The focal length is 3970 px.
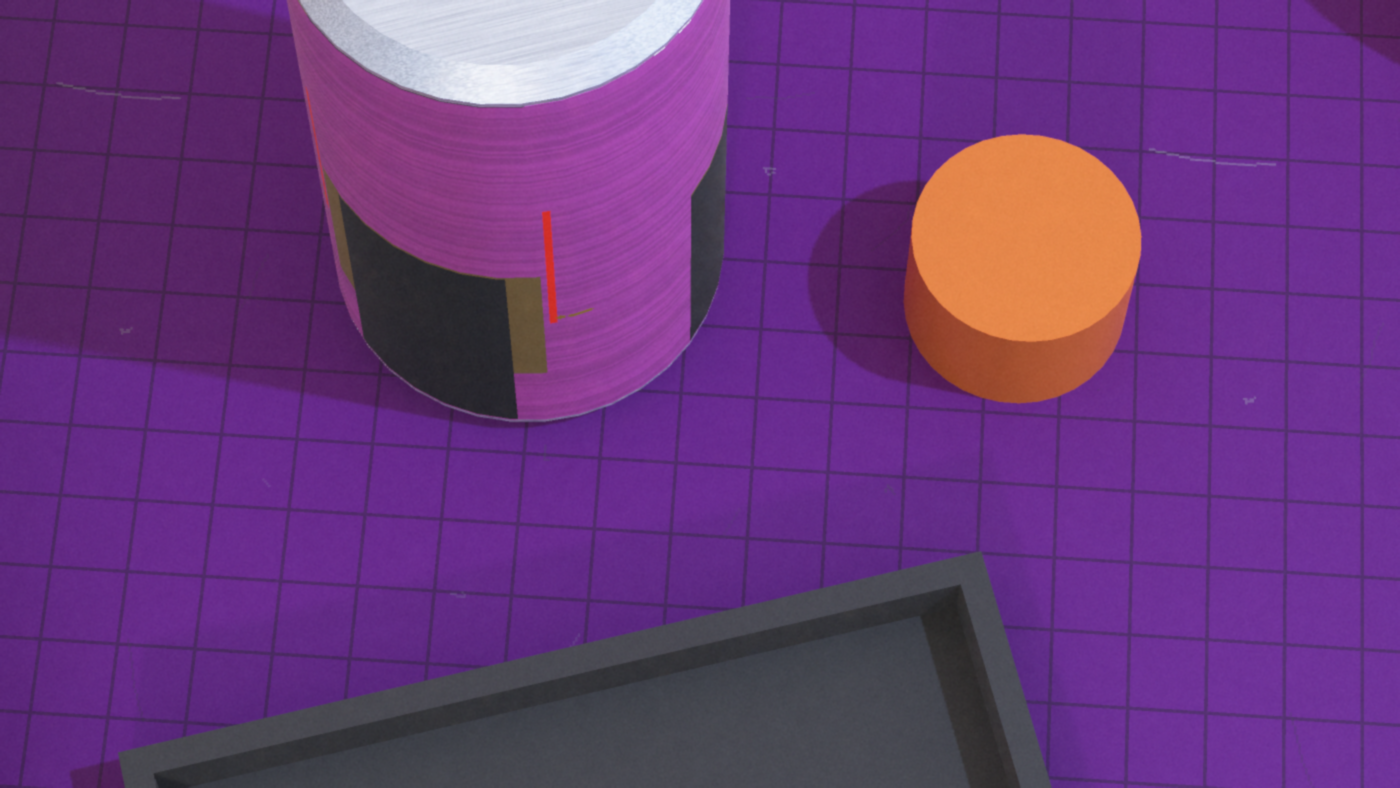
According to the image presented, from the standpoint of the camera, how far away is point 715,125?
0.611 m

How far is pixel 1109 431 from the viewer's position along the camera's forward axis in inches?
26.23

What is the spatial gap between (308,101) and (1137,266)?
14.2 centimetres

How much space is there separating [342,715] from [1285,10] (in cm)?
21.0

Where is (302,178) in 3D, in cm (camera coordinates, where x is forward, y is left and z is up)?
(68.4, 6.9, 3.7)

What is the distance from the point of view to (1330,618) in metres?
0.653

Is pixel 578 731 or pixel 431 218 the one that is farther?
pixel 578 731

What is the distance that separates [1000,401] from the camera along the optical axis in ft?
2.192

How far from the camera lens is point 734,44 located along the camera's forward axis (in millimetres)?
695

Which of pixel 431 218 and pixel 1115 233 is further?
pixel 1115 233

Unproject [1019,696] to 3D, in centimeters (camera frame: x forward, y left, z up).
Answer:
(63.3, -5.1, -4.8)

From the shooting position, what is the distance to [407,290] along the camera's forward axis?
626mm

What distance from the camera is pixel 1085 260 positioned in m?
0.651

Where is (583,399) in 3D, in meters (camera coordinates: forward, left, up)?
(0.657, 0.019, -0.001)

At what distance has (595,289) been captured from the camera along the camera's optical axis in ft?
2.033

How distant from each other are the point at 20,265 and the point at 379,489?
0.246ft

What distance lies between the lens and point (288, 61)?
0.693 meters

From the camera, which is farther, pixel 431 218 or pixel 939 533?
pixel 939 533

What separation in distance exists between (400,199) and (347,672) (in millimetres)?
93

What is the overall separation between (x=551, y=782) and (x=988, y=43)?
0.510 ft

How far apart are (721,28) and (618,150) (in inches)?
0.96
